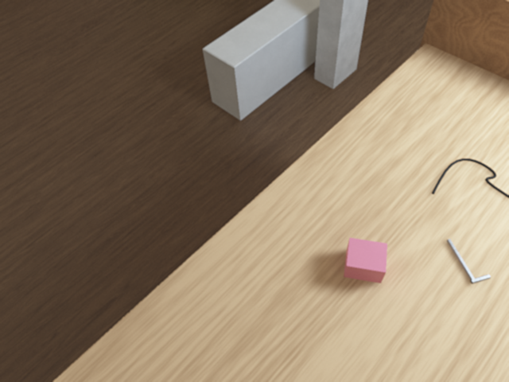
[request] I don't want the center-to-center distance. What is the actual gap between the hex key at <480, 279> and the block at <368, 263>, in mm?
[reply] 113mm
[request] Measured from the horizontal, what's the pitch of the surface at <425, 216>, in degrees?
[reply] 0 deg
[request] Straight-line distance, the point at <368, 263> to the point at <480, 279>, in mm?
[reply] 185mm
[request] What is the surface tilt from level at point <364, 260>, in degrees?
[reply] 0 deg
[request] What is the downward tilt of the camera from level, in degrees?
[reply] 55 deg
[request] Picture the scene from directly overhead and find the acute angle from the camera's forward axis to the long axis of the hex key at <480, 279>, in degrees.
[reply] 11 deg
